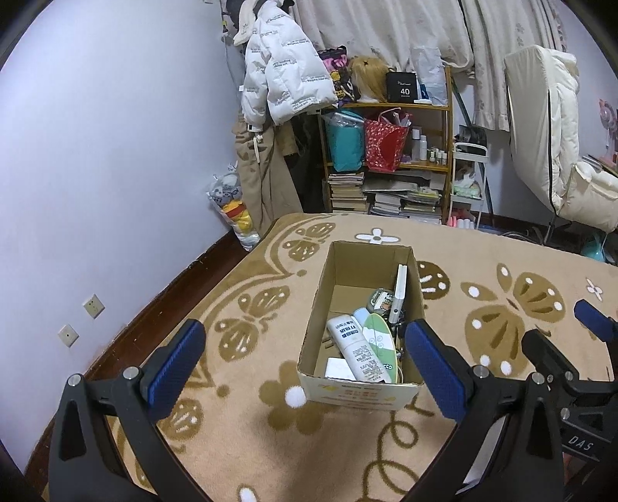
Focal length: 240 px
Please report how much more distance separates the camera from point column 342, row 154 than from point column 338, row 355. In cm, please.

78.4

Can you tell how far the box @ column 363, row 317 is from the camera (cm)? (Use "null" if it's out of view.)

37.7

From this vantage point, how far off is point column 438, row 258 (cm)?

49.4

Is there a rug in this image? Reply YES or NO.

YES

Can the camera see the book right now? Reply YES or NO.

YES

